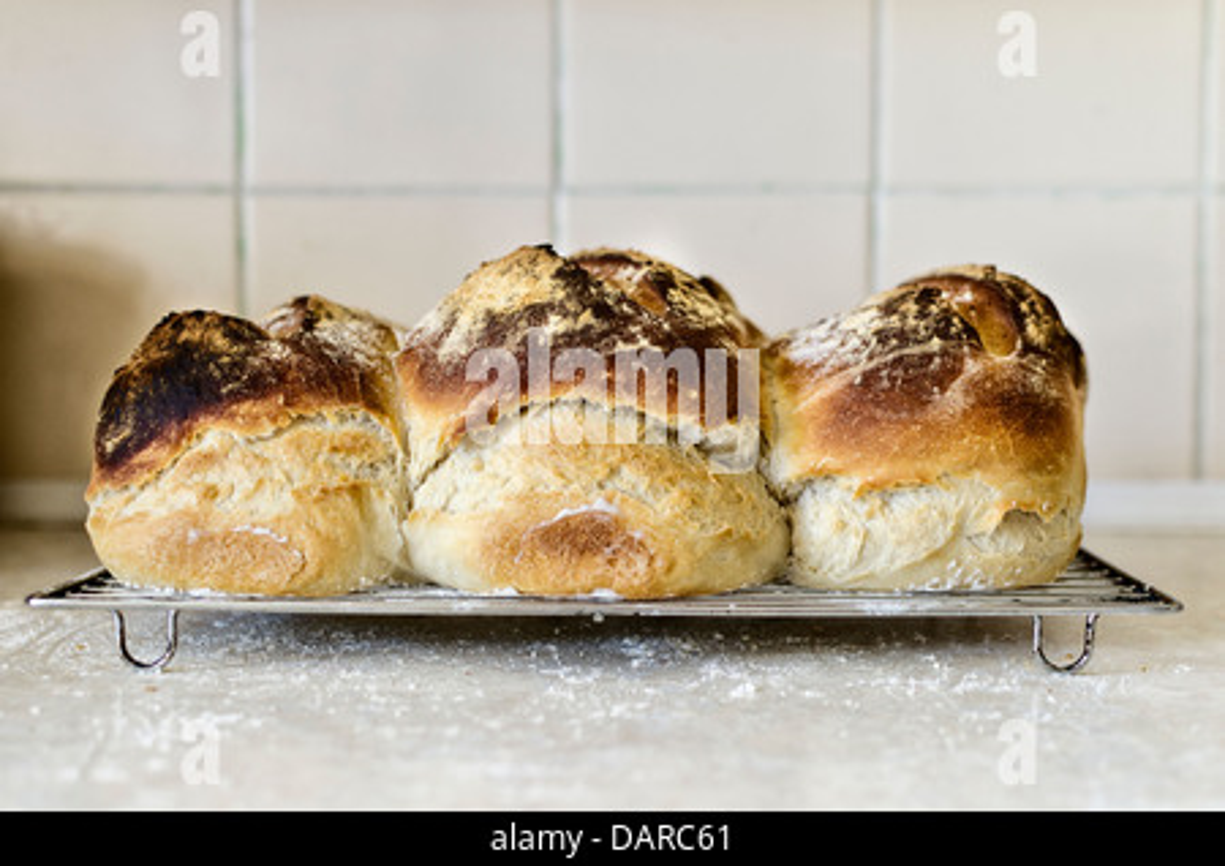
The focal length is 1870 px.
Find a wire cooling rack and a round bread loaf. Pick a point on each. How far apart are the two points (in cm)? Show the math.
Wire cooling rack: at (763, 600), depth ≈ 65.6 cm
Round bread loaf: at (586, 431), depth ≈ 67.2 cm
Difference across the image ≈ 8.6 cm
Depth difference = 67.2 - 65.6 = 1.6 cm
Distance = √(difference across the image² + depth difference²) = √(8.6² + 1.6²) = 8.7 cm
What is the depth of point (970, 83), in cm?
93.5
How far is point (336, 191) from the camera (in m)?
0.939
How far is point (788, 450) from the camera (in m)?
0.699
